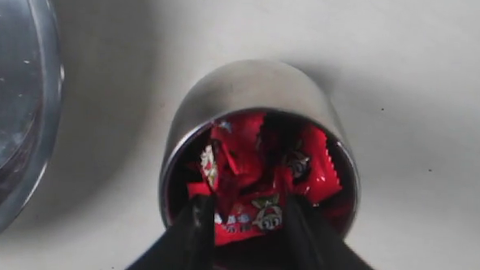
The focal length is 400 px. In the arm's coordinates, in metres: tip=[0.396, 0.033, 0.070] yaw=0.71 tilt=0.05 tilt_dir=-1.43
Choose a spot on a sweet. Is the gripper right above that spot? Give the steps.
Sweet: at (242, 219)
Going straight down, the gripper lands at: (252, 187)
Gap right in the picture ≈ -0.003 m
Gap up in the picture ≈ -0.012 m
Picture right, in the arm's axes = (cos(yaw), sin(yaw)) = (cos(0.71), sin(0.71)) = (0.758, 0.652)
Picture up, in the arm's axes = (-sin(yaw), cos(yaw)) = (-0.652, 0.758)
Move = gap right × picture right + gap up × picture up = -0.003 × (0.758, 0.652) + (-0.012) × (-0.652, 0.758) = (0.006, -0.011) m
New position = tip + move = (0.396, 0.033) + (0.006, -0.011) = (0.402, 0.022) m
Distance to move = √(0.006² + (-0.011)²) = 0.013 m
Lined up (within 0.02 m)? 0.013 < 0.02, so yes
